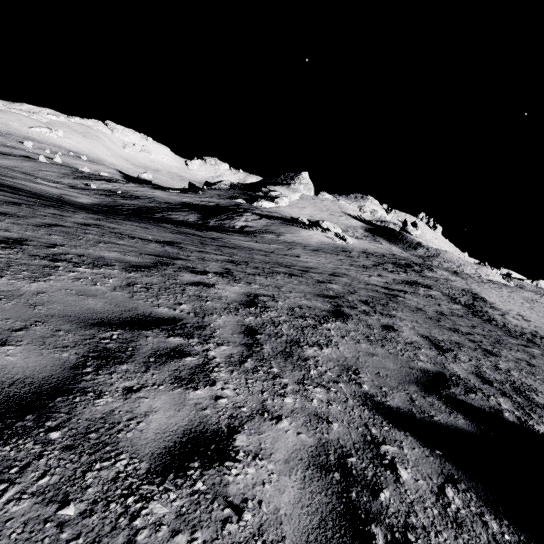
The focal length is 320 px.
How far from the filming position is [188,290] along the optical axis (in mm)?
5377

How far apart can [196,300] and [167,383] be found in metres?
2.39

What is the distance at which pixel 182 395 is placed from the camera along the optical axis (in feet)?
8.47

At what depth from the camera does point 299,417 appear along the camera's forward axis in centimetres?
279

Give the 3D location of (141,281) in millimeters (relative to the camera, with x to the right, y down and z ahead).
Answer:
(-2093, 150, 5071)

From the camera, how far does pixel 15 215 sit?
23.1 feet

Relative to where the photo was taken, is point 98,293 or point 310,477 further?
point 98,293

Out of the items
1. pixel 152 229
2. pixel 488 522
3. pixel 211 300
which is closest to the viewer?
pixel 488 522

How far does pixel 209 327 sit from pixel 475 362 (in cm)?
552

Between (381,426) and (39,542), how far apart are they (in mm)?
2655

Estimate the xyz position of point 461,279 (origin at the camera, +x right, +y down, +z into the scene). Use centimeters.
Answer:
(1825, 71, 3133)

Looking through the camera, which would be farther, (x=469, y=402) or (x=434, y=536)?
(x=469, y=402)

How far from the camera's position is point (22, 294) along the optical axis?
3401mm

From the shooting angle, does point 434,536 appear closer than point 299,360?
Yes

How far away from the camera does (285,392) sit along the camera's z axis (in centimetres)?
312

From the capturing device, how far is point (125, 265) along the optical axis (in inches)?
223

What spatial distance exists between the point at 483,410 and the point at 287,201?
63592mm

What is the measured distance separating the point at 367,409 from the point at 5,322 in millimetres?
3502

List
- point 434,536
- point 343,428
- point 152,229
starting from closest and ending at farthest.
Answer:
point 434,536 → point 343,428 → point 152,229

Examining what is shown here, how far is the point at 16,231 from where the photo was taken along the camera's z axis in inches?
225

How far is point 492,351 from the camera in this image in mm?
8214

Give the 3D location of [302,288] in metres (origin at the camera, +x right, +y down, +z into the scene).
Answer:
(0.82, 0.44, 8.70)

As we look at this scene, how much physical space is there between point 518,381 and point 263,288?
520 centimetres
